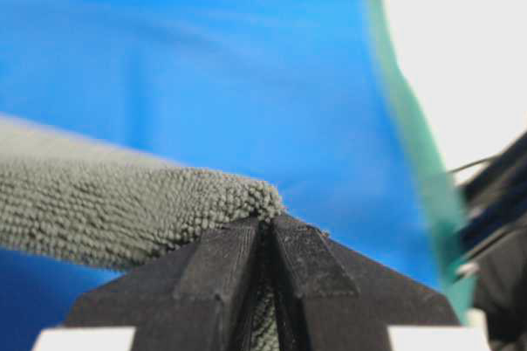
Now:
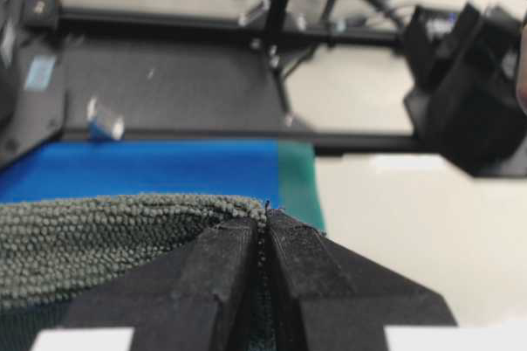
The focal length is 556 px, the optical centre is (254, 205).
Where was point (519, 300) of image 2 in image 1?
out of view
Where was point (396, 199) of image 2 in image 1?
[468, 15]
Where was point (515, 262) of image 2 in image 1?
out of view
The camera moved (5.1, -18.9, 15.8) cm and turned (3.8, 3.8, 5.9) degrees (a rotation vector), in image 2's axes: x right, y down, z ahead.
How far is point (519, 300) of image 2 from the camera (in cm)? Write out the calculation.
In image 1: out of view, so can't triangulate
Depth by eye: about 45.6 cm
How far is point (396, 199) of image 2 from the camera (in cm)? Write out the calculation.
In image 1: (468, 15)
Lens distortion: small
With the camera's turn undone = (468, 15) rotated by (-3.8, -3.8, -5.9) degrees = (405, 41)
Shift in y = 41 - 199 = -158 px
Pixels from centre = 41 - 205 = -164 px
Depth = (focal length * move down - pixels from centre * move ahead) / shift = (556 * (-18.9) - (-164) * 15.8) / (-158) = (-10508.4 - (-2591.2)) / (-158) = -7917.2 / (-158) = 50.1 cm
